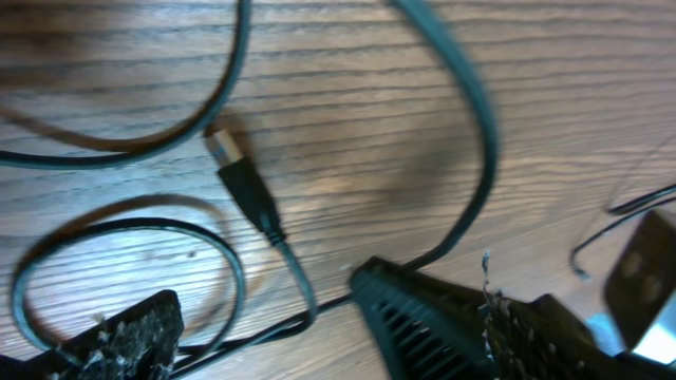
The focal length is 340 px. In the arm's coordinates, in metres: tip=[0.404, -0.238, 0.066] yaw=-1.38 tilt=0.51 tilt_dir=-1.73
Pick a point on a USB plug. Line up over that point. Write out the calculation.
USB plug: at (238, 174)
Where the gripper would land: (263, 186)
Error right in the picture: about -0.009 m
Error up in the picture: about 0.008 m
Picture right, in the arm's axes = (cos(yaw), sin(yaw)) = (cos(-1.38), sin(-1.38)) = (0.190, -0.982)
Picture up, in the arm's axes = (-sin(yaw), cos(yaw)) = (0.982, 0.190)
Move = error right * picture right + error up * picture up = -0.009 * (0.190, -0.982) + 0.008 * (0.982, 0.190) = (0.006, 0.010) m
New position = tip + move = (0.404, -0.238) + (0.006, 0.010) = (0.410, -0.228) m
Length of the move = sqrt(0.006^2 + 0.010^2) = 0.012 m
Lined up to begin with (within 0.02 m)? 0.012 < 0.02, so yes
